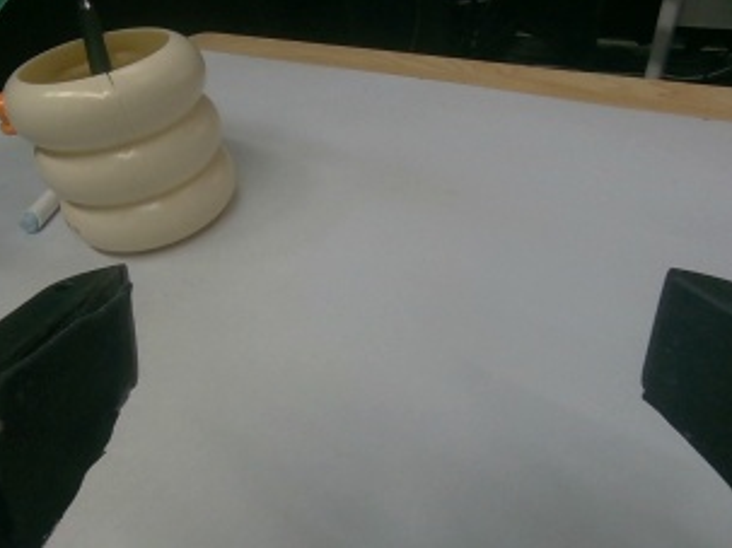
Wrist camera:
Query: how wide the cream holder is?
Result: 93 mm
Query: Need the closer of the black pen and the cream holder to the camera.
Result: the cream holder
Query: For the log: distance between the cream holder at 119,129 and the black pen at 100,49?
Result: 71 mm
